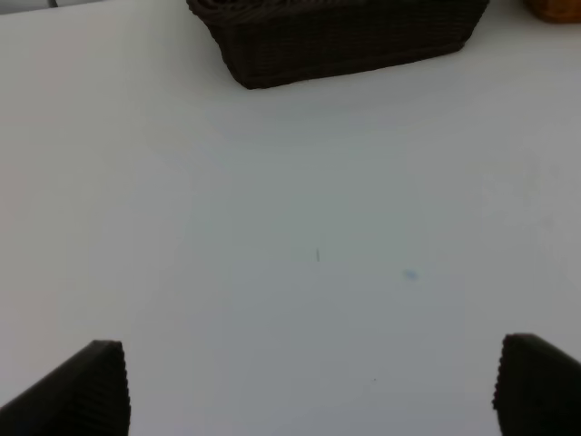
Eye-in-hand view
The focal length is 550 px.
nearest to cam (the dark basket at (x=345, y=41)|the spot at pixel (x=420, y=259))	the spot at pixel (x=420, y=259)
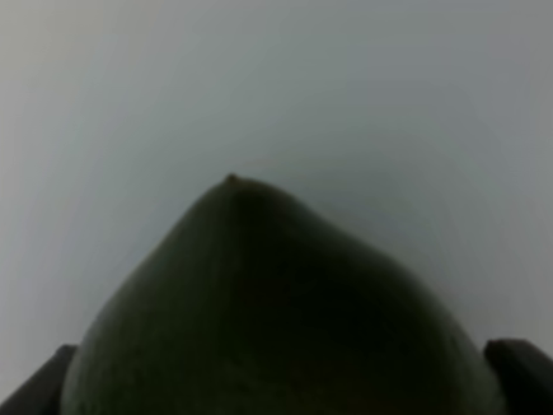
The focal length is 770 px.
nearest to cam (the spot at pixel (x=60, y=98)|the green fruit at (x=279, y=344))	the green fruit at (x=279, y=344)
